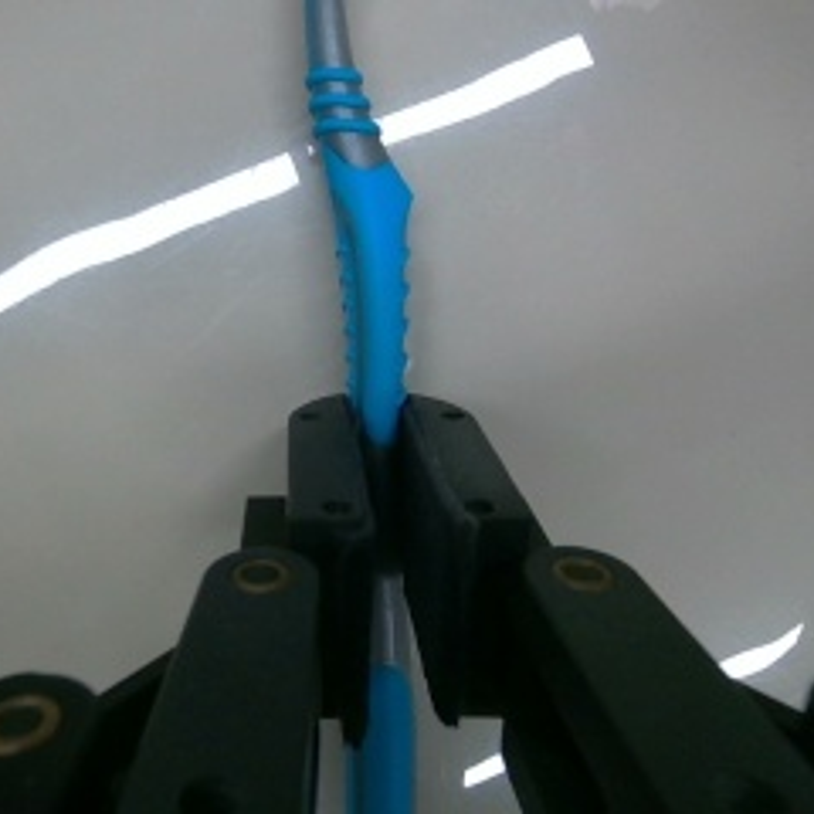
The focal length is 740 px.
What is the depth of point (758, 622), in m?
0.117
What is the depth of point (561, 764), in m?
0.064
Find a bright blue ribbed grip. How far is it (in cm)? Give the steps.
Position in the image: (367, 188)
Edge pixels: (366, 166), (396, 425)
Size in pixels = √((396 - 366)² + (425 - 166)²) = 261 px
True size ≈ 3.0 cm
Depth = focal length × true size / size in pixels = 740 × 3.0 / 261 = 8.5 cm
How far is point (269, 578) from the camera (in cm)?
7.0
